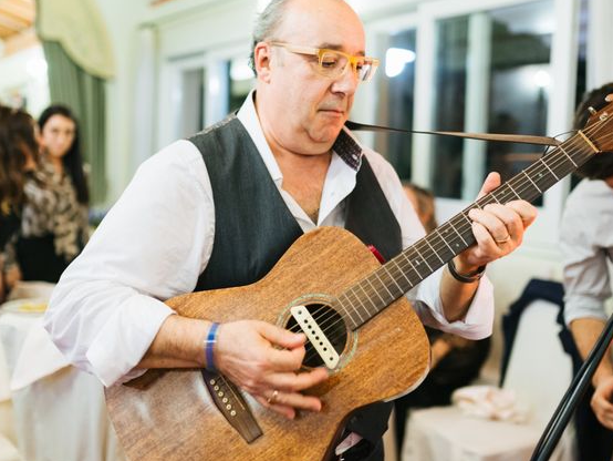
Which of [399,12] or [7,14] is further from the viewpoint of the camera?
[7,14]

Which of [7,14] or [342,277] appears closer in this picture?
[342,277]

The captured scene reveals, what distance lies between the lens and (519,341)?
9.79ft

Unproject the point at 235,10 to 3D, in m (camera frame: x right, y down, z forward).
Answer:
(-0.59, -1.81, 5.77)

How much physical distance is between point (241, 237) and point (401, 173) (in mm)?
3280

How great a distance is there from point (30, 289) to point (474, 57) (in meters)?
2.67

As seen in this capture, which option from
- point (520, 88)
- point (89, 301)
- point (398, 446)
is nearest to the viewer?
point (89, 301)

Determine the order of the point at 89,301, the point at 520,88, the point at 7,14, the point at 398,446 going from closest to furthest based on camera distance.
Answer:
the point at 89,301
the point at 398,446
the point at 520,88
the point at 7,14

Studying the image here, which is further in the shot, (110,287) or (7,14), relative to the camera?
(7,14)

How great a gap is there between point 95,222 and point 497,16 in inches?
157

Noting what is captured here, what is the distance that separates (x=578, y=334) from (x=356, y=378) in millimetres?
1140

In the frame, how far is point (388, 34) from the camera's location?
448 centimetres

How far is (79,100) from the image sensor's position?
6.48 metres

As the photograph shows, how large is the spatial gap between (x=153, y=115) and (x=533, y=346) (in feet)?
16.1

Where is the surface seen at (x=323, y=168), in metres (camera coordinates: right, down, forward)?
(0.04, -0.13, 1.52)

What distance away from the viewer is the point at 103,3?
21.9 ft

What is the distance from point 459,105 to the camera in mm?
4000

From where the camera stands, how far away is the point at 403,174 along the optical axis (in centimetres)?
450

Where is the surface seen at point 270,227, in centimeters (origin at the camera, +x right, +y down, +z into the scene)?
(-7, -1, 136)

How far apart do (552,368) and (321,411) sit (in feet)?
6.00

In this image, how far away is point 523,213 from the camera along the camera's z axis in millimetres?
1215

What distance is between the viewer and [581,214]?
2147 mm

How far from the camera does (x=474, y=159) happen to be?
12.9ft
